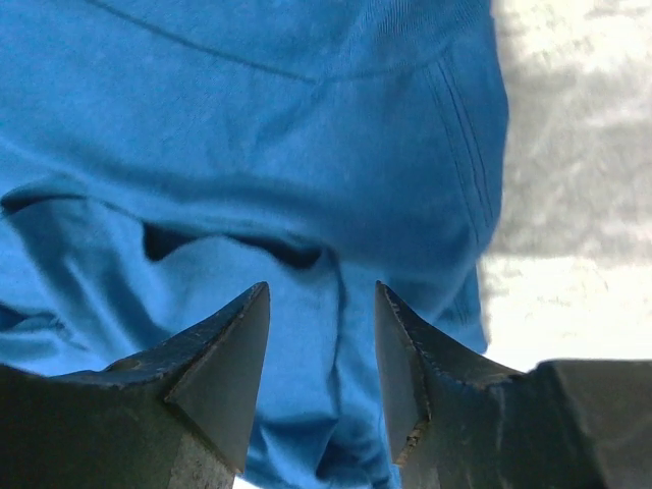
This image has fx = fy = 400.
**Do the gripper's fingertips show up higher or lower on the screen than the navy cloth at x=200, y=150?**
lower

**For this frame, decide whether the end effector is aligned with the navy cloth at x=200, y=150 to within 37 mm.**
no

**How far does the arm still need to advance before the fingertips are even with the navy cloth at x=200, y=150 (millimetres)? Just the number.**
42

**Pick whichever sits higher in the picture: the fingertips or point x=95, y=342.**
the fingertips

